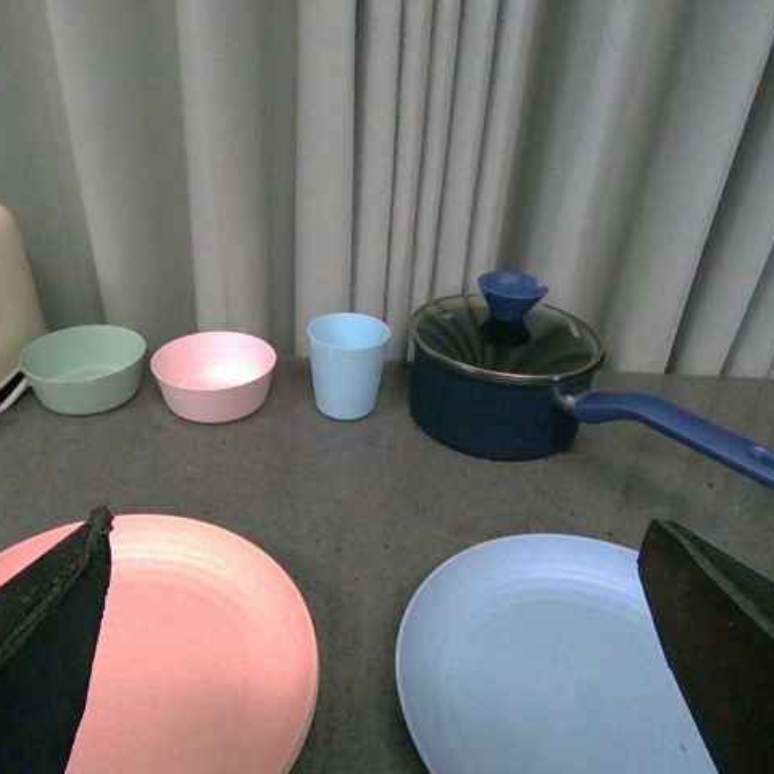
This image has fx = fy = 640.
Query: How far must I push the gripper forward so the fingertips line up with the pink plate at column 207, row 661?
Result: 16.3 cm or so.
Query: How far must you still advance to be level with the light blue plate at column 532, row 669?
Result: Roughly 16.5 cm ahead of the tips.
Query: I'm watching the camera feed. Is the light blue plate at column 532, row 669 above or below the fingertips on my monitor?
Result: In the photo, the light blue plate at column 532, row 669 is below the fingertips.
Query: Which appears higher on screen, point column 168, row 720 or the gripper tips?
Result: The gripper tips are higher in the image.
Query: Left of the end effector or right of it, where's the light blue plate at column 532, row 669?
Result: From what I can see, right.
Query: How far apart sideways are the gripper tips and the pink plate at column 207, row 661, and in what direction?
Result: 7.1 cm to the left, more or less.
